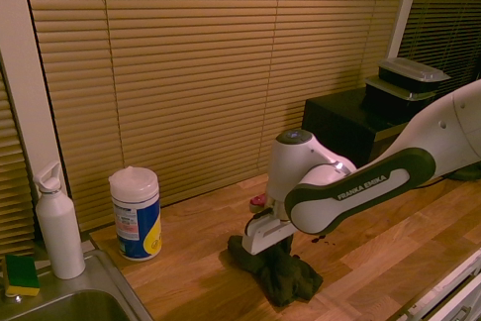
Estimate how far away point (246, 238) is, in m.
0.83
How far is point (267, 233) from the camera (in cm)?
83.0
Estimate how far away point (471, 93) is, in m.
0.54
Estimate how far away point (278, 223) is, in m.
0.83
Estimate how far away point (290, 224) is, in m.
0.86
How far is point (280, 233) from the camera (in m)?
0.86
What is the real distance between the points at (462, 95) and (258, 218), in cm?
41.3
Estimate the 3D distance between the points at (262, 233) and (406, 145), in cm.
34.3
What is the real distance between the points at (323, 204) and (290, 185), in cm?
12.6
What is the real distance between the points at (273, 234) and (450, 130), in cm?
40.6
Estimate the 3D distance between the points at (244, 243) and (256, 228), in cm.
5.6
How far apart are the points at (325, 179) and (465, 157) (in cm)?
21.4
